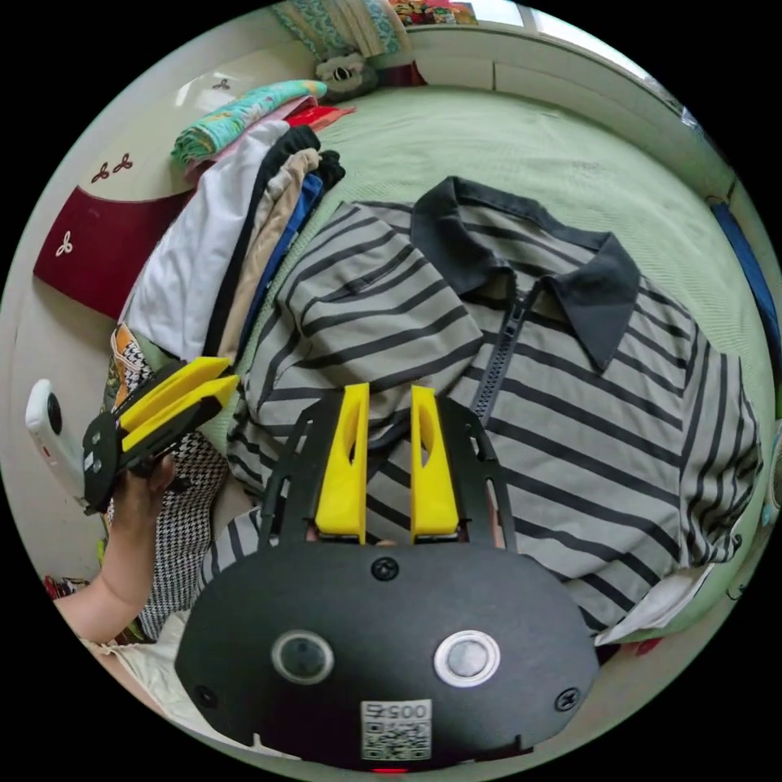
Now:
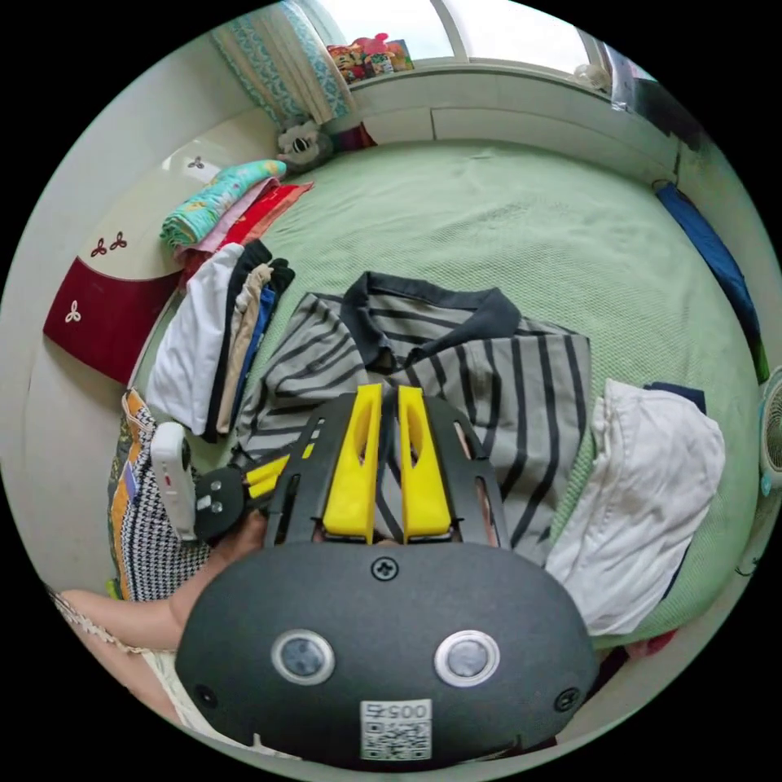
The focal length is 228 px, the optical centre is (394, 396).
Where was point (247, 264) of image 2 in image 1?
[289, 145]
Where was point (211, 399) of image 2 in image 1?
[213, 312]
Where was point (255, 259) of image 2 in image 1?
[300, 143]
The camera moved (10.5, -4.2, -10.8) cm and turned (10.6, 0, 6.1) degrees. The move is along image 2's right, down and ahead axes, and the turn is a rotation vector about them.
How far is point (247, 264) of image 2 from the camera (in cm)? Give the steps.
Match in image 1: (289, 145)
Lens distortion: too large to triangulate
Estimated depth ≈ 35.0 cm
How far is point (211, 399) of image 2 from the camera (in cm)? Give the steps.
Match in image 1: (213, 312)
Lens distortion: too large to triangulate
Estimated depth ≈ 34.2 cm
